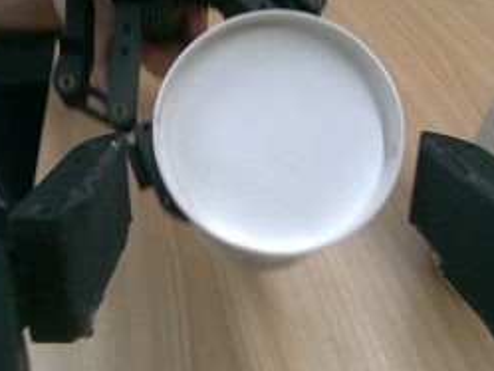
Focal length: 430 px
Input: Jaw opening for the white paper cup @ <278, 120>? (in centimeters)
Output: About 5.7 cm.
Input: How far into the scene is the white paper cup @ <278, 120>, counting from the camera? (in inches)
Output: About 4.0 in.
